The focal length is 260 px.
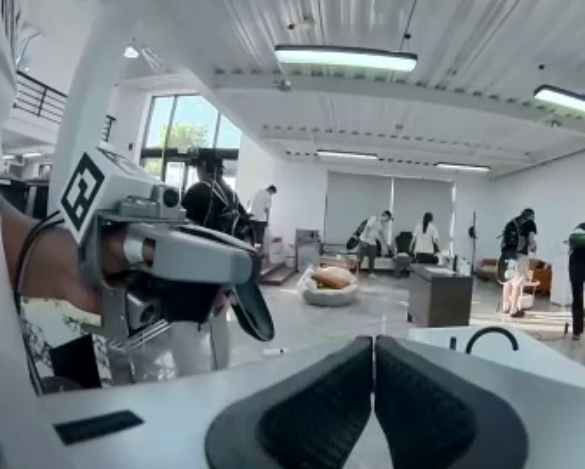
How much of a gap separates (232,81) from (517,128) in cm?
420.7

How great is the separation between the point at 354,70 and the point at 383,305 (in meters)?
3.27

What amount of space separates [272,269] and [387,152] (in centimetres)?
342.8

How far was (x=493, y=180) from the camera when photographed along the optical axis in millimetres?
5115

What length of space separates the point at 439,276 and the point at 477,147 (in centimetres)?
338.0

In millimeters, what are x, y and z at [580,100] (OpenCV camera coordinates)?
(2636, -1273, 1305)

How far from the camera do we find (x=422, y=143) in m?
4.27

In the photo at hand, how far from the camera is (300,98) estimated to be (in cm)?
344.3

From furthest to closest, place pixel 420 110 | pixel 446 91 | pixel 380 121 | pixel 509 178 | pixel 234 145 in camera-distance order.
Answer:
pixel 234 145, pixel 509 178, pixel 380 121, pixel 420 110, pixel 446 91

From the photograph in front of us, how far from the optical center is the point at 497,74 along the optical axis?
186.3 centimetres

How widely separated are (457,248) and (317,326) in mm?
4211

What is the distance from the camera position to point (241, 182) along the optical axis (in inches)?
269.76

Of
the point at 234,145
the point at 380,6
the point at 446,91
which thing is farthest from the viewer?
the point at 234,145

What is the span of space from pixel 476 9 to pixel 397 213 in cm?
487.0

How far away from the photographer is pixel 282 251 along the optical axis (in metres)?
6.50

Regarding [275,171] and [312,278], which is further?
[275,171]

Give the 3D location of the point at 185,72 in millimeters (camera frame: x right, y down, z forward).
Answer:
(-1285, -1734, 2681)

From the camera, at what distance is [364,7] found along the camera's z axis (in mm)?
1599

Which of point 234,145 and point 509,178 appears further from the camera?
point 234,145

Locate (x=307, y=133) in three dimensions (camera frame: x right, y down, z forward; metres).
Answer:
(0.219, -1.888, 4.766)

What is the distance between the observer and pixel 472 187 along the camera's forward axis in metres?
5.18

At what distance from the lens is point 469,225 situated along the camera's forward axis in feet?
17.00

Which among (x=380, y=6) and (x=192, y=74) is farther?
(x=192, y=74)
